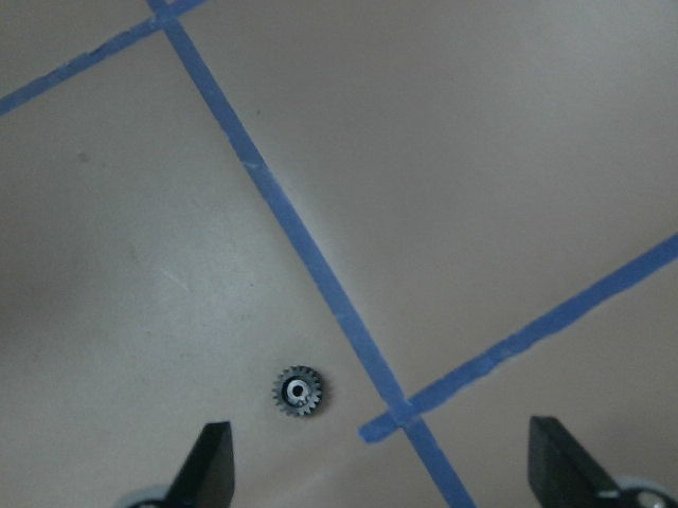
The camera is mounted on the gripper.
Q1. Is pixel column 626, row 336 out past 10 centimetres from the camera? Yes or no?
A1. yes

Q2. Depth to pixel column 554, row 388, please. Round it. Spell it out.
A2. twenty-two centimetres

Q3. What depth does the camera see pixel column 315, row 367 at? Round it. Spell it out.
A3. twenty-three centimetres

